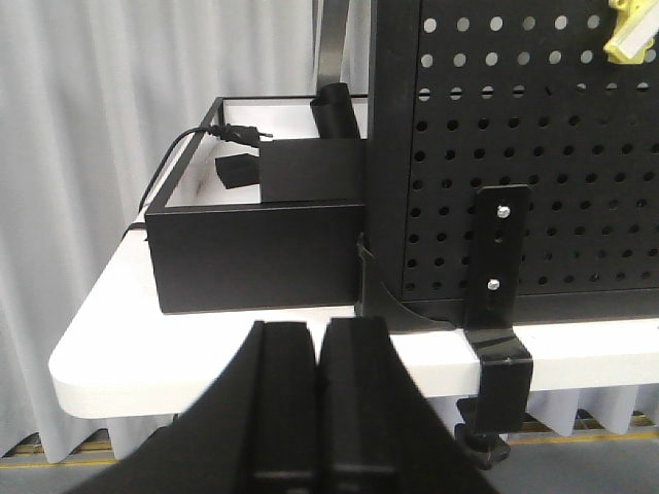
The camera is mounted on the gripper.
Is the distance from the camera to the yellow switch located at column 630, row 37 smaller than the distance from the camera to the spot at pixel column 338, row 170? yes
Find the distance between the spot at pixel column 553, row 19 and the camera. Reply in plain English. Close to 24.5cm.
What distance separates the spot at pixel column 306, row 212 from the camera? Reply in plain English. The spot at pixel column 306, row 212 sits about 31.0cm away.
